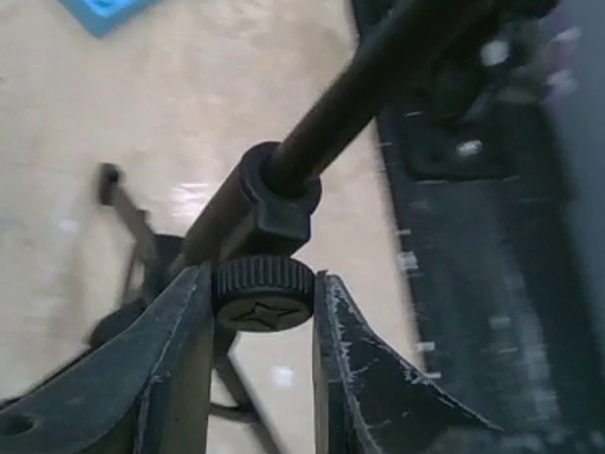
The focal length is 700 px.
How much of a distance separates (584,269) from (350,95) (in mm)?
330

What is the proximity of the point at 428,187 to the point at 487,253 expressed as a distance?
47 millimetres

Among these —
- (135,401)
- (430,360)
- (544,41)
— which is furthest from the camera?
(544,41)

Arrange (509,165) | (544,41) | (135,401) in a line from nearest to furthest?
(135,401) < (509,165) < (544,41)

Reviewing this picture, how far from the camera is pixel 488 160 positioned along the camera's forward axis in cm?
39.5

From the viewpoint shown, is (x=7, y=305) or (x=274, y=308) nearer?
(x=274, y=308)

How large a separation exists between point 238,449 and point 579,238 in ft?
0.764

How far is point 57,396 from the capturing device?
0.276 feet

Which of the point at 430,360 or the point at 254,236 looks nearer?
the point at 254,236

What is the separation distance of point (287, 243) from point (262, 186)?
12mm

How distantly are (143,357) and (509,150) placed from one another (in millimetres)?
345

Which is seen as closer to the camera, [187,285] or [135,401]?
[135,401]

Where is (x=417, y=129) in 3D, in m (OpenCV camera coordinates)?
(0.063, -0.054, 0.383)

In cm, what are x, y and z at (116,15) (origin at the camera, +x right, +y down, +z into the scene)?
(-9.1, -10.3, 33.2)

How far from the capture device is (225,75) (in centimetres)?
36.1

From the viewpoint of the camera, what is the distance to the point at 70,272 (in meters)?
0.297

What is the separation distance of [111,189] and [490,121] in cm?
21.9

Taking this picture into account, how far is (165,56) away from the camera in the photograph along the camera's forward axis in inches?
13.82

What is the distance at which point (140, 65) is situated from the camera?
1.127ft

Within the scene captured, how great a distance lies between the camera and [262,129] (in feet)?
1.177

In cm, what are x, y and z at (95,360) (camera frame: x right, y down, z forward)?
(-2.8, 1.8, 9.6)

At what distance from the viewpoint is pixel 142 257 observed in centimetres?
30.0

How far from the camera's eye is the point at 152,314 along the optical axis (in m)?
0.115
